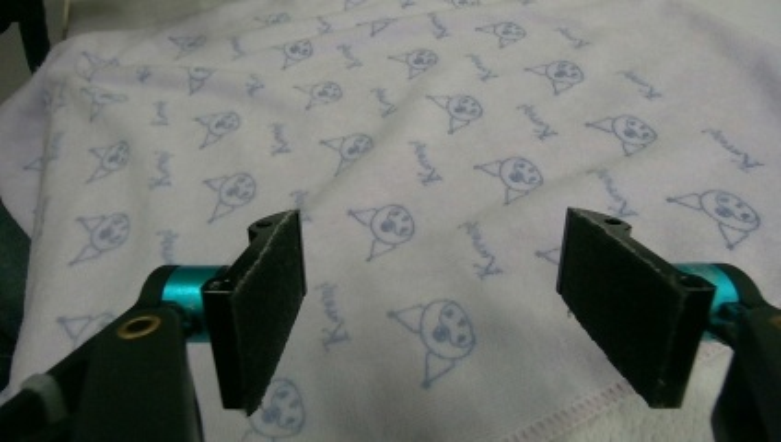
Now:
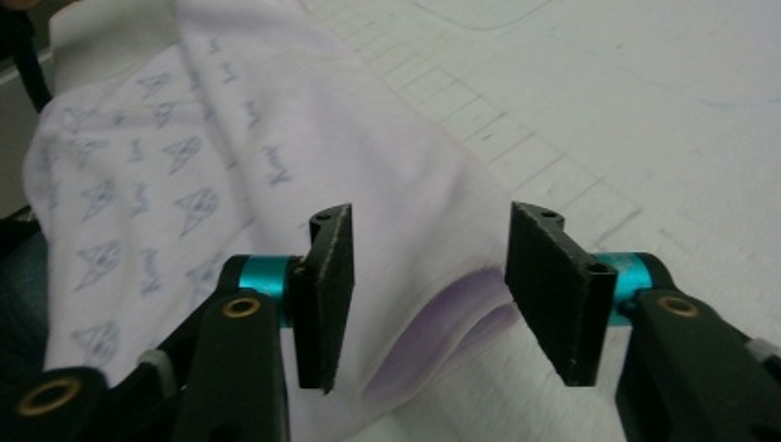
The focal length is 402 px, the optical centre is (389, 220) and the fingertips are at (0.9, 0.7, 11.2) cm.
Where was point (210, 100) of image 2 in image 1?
[256, 75]
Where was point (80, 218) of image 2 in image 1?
[84, 178]
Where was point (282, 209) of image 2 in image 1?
[336, 203]
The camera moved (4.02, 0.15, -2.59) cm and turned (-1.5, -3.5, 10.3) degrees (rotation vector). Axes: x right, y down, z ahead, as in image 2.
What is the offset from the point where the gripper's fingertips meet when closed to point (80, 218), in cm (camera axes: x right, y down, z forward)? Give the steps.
Match in image 1: (84, 178)
Lens distortion: small
Without the rotation = (84, 178) rotated by (1.5, 3.5, -10.3) degrees = (117, 220)
Parallax in x = 117 - 80 = 37 px
Pixels from centre = 117 - 389 = -272 px
Depth = (focal length · move right - pixels from centre · move ahead) / parallax = (402 · 4.02 - (-272) · (-2.59)) / 37 = (1616.04 - 704.48) / 37 = 911.56 / 37 = 24.6 cm
Right of the camera ≈ -19.1 cm
Down from the camera ≈ -0.1 cm
Offset = (right, down, depth) - fingertips = (-19.1, -0.1, 24.6) - (0.9, 0.7, 11.2) = (-20.0, -0.8, 13.4) cm
Is that point where the fingertips would close? no
